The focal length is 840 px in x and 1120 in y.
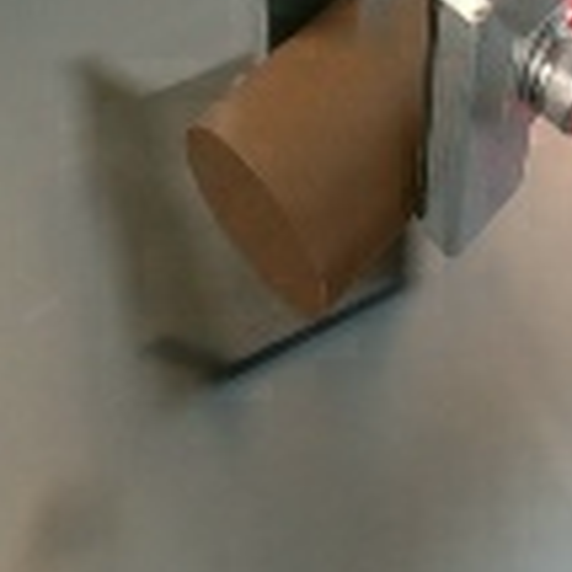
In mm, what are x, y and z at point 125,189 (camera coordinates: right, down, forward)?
(-62, -28, 330)

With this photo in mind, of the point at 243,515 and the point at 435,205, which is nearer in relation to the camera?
the point at 435,205

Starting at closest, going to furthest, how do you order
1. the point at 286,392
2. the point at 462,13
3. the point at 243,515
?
the point at 462,13, the point at 243,515, the point at 286,392

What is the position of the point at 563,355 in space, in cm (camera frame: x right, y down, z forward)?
(10.8, 2.0, 31.6)

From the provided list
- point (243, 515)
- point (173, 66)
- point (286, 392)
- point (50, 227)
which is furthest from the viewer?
point (173, 66)

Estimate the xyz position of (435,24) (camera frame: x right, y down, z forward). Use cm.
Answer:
(2.0, -2.6, 10.9)

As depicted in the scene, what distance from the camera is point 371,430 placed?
1.020 ft

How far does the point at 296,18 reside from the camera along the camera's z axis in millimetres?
142

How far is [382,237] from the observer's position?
0.436 feet

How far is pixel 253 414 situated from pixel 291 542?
0.137 feet

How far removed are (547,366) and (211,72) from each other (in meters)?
0.184

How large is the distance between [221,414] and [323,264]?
0.661 feet

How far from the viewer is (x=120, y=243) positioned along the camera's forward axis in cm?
31.4

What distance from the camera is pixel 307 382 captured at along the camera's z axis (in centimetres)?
32.3

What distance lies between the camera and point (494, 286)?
0.333 meters

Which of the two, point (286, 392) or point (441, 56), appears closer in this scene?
point (441, 56)

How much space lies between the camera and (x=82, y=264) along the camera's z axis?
35.9 centimetres

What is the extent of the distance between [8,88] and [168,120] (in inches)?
3.46

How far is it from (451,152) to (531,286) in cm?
22.5

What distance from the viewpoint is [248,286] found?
13.25 inches

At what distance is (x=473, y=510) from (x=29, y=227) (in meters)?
0.209

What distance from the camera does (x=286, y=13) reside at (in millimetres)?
140

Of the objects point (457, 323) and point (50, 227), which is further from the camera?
point (50, 227)
